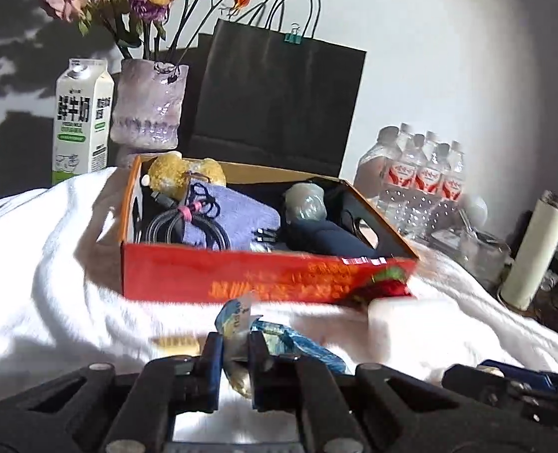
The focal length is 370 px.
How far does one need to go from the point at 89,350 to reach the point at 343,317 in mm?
254

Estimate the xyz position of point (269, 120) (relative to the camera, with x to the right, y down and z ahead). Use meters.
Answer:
(-0.013, -0.171, 0.584)

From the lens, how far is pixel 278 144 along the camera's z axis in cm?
59.5

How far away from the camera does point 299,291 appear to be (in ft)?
1.248

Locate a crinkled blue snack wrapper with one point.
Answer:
(280,344)

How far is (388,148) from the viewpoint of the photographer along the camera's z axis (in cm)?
71.6

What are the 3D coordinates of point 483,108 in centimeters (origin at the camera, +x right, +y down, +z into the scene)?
(45.1, -26.0, 69.8)

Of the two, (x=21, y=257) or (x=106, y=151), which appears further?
(x=106, y=151)

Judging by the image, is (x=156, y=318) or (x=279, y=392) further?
(x=156, y=318)

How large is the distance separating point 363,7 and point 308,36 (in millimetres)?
127

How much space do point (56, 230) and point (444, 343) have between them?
1.386ft

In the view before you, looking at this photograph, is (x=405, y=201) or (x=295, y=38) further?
(x=405, y=201)

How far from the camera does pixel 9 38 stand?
1.834 ft

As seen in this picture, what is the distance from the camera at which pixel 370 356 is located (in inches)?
13.08

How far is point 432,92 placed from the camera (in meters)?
0.682

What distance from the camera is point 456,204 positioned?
2.395 ft

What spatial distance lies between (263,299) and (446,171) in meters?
0.535

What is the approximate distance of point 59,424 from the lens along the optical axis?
0.055 meters
